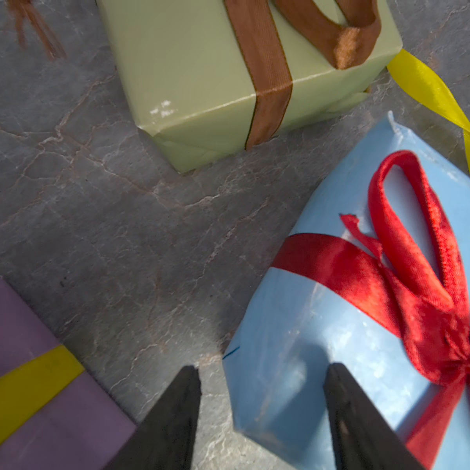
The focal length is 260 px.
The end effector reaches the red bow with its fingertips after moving 57mm to the right, 26mm up and 7mm forward.
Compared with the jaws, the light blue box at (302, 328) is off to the right.
